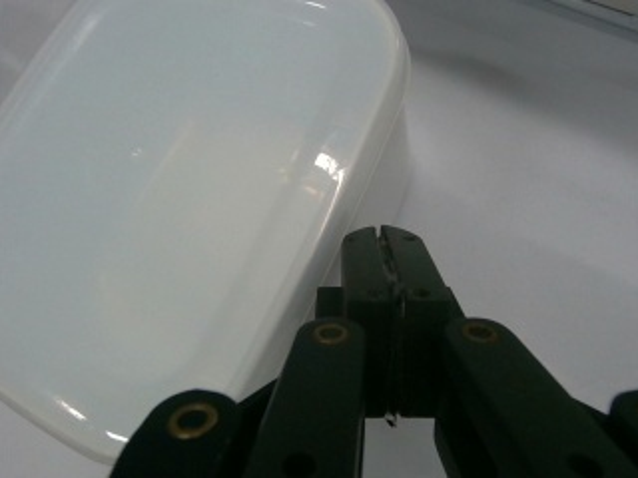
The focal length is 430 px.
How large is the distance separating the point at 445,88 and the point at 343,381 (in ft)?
0.447

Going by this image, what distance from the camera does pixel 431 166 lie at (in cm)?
15.5

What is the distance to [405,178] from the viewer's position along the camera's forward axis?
156 mm

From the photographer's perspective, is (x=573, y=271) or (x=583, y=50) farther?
(x=583, y=50)

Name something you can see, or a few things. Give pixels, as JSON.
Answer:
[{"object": "container", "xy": [170, 200]}]

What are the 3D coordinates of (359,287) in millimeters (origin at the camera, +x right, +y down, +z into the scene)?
(8, 9, 82)

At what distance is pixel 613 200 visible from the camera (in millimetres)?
133

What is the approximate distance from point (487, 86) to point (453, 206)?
49mm

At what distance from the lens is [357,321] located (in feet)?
0.256

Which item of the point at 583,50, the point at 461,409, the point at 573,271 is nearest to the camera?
the point at 461,409

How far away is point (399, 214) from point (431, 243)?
0.052 feet

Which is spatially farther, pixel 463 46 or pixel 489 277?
pixel 463 46

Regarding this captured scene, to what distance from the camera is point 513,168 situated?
14.5 centimetres

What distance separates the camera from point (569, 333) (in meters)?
0.125

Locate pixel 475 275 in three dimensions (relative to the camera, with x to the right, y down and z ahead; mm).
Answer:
(51, 12, 138)

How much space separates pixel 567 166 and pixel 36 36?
27.7cm

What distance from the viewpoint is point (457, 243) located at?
0.143 m

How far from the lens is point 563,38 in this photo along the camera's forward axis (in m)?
0.155
